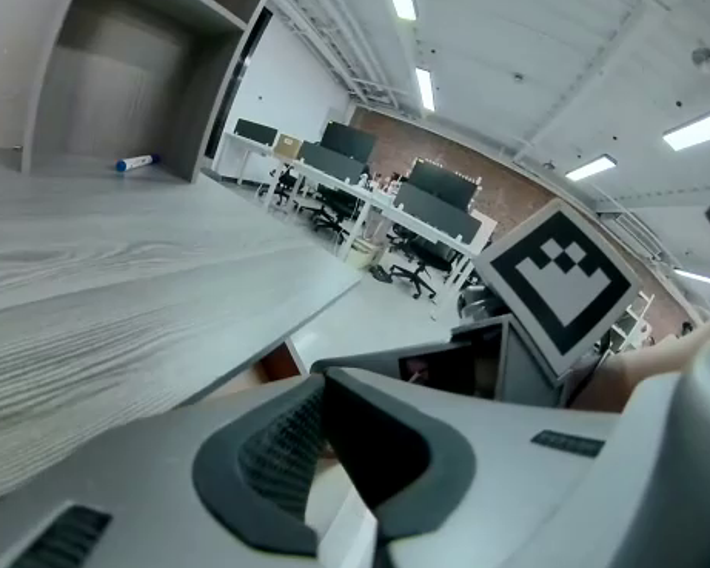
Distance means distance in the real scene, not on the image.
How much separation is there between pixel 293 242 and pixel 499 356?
0.27 m

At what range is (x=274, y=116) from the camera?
9.664ft

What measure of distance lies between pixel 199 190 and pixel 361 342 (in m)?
1.30

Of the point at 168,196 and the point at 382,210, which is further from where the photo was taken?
the point at 382,210

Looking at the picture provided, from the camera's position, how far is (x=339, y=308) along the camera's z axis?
1.66m

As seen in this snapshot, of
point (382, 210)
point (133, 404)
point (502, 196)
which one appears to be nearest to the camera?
point (133, 404)

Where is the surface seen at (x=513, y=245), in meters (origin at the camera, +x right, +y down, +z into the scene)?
(0.076, -0.016, 0.102)

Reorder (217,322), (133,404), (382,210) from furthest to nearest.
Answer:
(382,210) → (217,322) → (133,404)

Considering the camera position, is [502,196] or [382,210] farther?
[502,196]

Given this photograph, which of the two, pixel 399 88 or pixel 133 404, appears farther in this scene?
pixel 399 88

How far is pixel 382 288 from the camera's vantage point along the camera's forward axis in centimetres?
239.9

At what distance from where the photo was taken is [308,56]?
2641 mm

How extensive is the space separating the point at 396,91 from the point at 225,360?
4.80m

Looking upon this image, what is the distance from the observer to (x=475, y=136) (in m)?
3.78

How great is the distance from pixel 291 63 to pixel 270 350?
4.24 meters

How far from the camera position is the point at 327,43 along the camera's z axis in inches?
95.33

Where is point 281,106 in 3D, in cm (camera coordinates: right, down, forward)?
(-110.5, -279.9, 291.7)

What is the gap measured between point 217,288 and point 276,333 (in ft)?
0.18

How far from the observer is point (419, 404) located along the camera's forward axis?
0.08 m

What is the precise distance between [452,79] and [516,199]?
2.58 meters

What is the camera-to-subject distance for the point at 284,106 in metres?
2.96

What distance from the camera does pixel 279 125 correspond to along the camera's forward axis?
3128 mm

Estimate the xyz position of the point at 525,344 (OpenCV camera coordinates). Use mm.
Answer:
(70, 26, 87)
